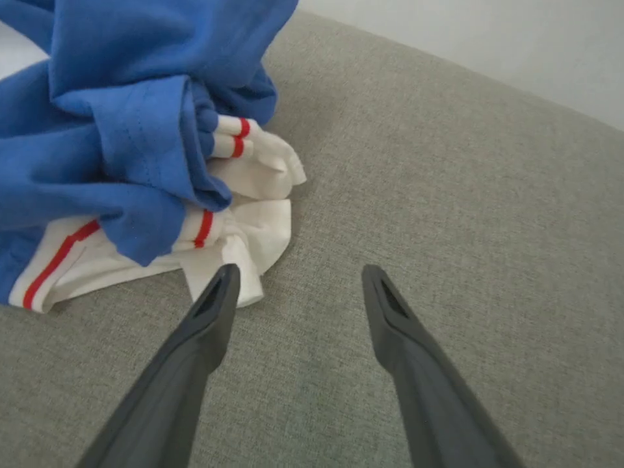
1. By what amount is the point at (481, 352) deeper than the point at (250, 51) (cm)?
3.1
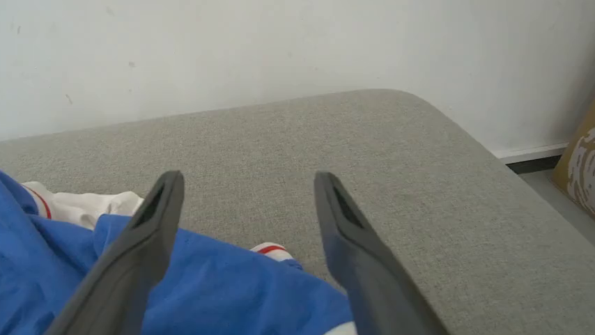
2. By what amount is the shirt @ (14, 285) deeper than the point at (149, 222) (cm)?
15.9
